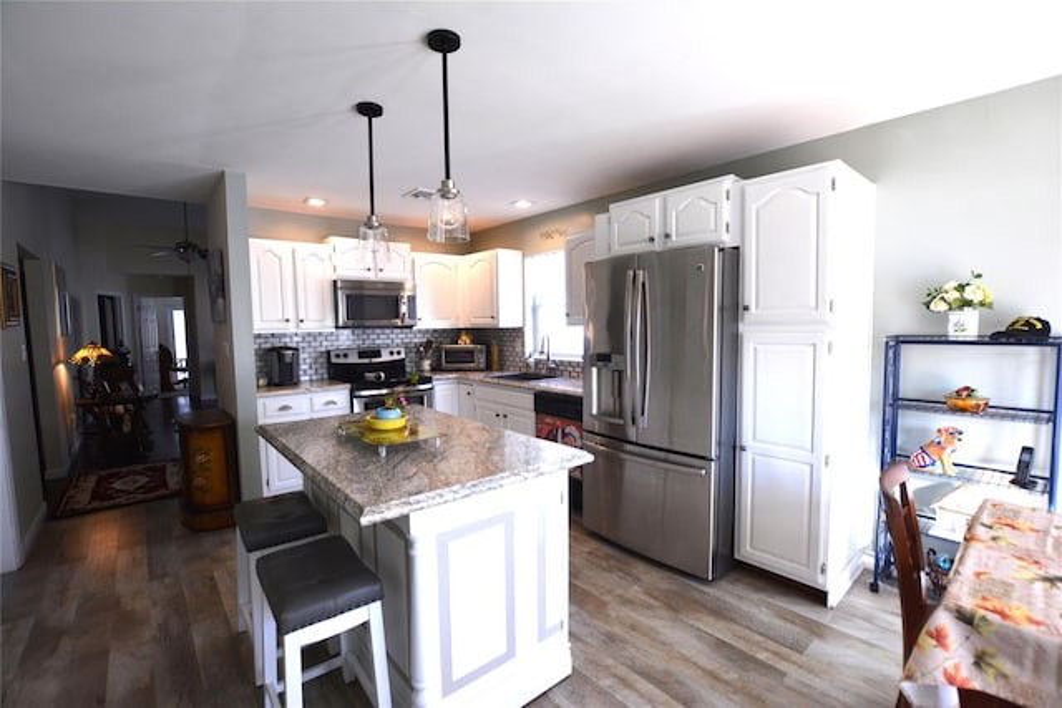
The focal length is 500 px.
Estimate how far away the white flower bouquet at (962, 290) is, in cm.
228.3
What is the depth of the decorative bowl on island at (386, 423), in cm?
213.5
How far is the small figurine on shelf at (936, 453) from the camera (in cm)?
237.1
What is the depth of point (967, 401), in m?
2.281
